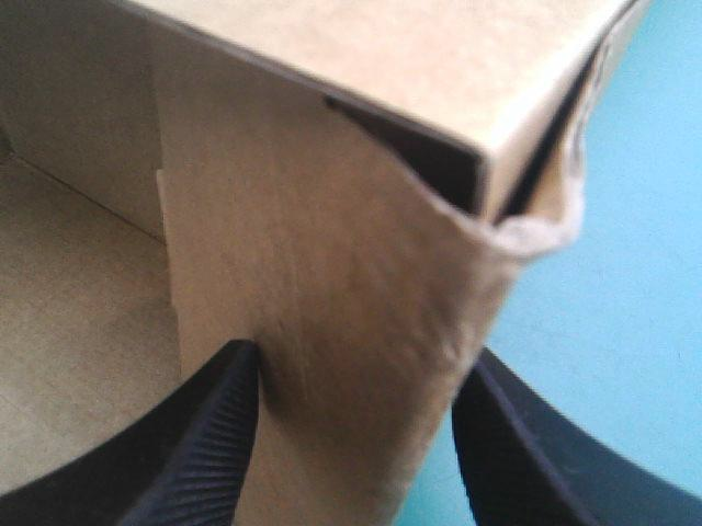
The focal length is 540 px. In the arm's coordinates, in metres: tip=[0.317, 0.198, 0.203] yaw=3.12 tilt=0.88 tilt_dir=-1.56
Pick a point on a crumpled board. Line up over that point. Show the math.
Crumpled board: at (351, 328)
Spot straight below the gripper: (355, 379)
Gap right in the image ≈ 0.000 m
Gap up in the image ≈ 0.000 m
Image right, in the arm's axes = (cos(yaw), sin(yaw)) = (cos(3.12), sin(3.12)) = (-1.000, 0.022)
Image up, in the arm's axes = (-sin(yaw), cos(yaw)) = (-0.022, -1.000)
Move = gap right · image right + gap up · image up = 0.000 · (-1.000, 0.022) + 0.000 · (-0.022, -1.000) = (0.000, 0.000) m
Target = tip + move = (0.317, 0.198) + (0.000, 0.000) = (0.317, 0.198) m
Distance to move = √(0.000² + 0.000²) = 0.000 m
Already lined up (within 0.02 m)? 0.000 < 0.02, so yes
